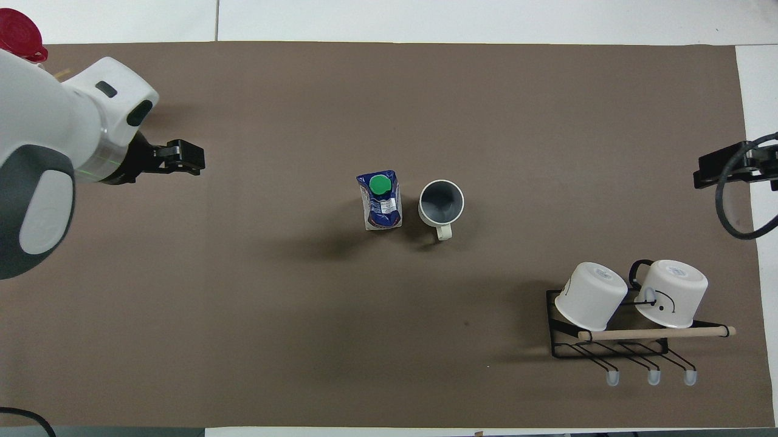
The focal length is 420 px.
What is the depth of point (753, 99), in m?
0.88
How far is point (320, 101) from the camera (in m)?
0.89
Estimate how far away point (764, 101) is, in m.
0.88
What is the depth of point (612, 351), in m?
0.82
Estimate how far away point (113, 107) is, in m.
0.41
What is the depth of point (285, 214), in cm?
85.4
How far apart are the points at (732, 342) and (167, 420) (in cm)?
112.2
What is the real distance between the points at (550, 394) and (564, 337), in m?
0.12
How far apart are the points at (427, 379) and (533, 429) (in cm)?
22.9
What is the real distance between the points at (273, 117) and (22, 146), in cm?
59.6
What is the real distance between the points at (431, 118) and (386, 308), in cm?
40.7
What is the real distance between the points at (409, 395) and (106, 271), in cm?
65.7
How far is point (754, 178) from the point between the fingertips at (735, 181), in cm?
7.8
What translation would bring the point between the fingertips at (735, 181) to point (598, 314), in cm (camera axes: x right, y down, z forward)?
-6.5, 20.6, 19.9
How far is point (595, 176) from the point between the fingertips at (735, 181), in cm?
36.6
